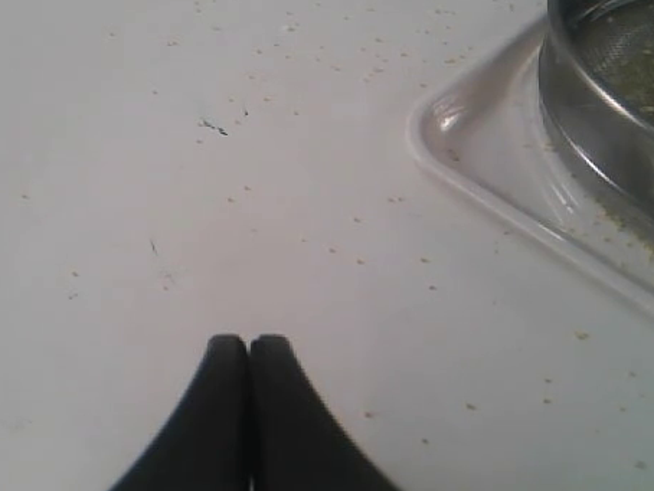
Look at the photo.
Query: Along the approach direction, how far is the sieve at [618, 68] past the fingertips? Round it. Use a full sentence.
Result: The approach depth from the fingertips to the sieve at [618, 68] is about 22 cm.
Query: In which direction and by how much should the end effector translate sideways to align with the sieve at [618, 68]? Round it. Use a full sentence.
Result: Measured sideways from the fingers, the position of the sieve at [618, 68] is 17 cm to the right.
